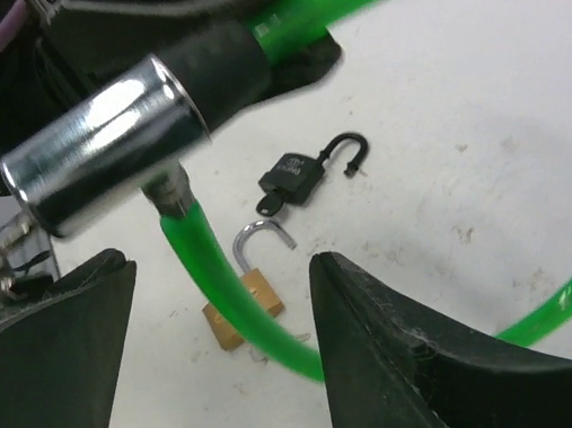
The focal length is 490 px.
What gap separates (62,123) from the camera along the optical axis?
92mm

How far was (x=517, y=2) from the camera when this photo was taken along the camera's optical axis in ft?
1.821

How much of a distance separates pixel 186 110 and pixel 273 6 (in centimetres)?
3.1

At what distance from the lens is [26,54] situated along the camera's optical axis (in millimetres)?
216

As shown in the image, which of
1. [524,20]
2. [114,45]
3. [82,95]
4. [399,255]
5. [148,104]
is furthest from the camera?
[524,20]

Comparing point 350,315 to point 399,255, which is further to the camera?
point 399,255

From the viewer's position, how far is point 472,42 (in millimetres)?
549

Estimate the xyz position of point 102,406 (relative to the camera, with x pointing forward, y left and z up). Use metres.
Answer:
(0.109, 0.042, -0.044)

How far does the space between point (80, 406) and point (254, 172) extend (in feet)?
1.608

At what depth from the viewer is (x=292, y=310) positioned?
43.8 centimetres

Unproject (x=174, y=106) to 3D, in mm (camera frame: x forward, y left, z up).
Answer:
(95, 22, 21)

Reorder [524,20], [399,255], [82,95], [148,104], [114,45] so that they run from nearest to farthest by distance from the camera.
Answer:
[148,104]
[114,45]
[82,95]
[399,255]
[524,20]

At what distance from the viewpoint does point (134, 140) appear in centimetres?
9.4

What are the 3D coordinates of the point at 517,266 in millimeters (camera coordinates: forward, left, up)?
(380, -168, -38)

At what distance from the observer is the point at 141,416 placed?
438 millimetres

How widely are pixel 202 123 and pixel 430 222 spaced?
14.29 inches

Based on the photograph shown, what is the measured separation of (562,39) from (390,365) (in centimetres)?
52.1

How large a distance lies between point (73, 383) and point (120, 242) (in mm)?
549

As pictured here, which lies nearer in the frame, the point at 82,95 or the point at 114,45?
the point at 114,45

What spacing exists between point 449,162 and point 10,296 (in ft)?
1.622

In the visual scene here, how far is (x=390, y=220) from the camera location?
452 millimetres

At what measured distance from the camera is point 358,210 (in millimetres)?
476

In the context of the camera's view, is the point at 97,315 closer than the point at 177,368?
Yes
